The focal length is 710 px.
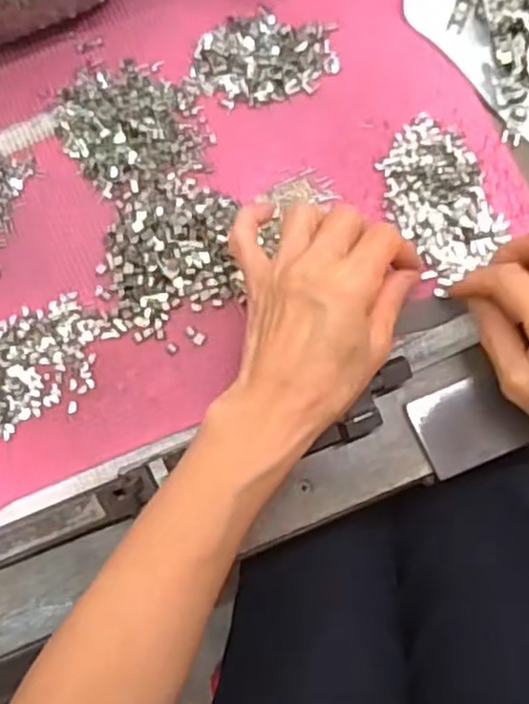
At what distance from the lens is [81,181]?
45.5cm

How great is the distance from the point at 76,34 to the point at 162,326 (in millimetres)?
206

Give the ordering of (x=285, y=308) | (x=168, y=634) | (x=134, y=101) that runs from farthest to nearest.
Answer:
1. (x=134, y=101)
2. (x=285, y=308)
3. (x=168, y=634)

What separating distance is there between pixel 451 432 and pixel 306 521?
0.323 feet

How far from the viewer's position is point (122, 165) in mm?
451

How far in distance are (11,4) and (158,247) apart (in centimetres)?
16.5

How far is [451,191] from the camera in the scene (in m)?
0.433

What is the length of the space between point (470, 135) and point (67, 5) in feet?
0.856

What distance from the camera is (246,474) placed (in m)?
0.337

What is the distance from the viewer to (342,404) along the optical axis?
34.9 cm

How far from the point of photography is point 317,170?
0.451 m

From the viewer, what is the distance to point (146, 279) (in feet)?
1.418

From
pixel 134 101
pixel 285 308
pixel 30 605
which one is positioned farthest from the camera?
pixel 134 101

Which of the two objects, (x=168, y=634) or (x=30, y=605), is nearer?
(x=168, y=634)

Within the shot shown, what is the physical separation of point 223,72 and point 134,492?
0.885 feet

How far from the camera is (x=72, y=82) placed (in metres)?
0.473

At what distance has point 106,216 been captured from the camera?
44.7 cm

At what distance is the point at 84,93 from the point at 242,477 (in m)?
0.276

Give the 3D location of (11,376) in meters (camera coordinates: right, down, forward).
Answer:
(-0.145, 0.016, 0.422)

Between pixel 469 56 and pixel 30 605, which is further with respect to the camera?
pixel 469 56

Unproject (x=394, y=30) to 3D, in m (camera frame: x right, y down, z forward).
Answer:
(0.085, -0.204, 0.468)

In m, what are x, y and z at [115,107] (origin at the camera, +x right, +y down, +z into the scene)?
(-0.091, -0.149, 0.459)
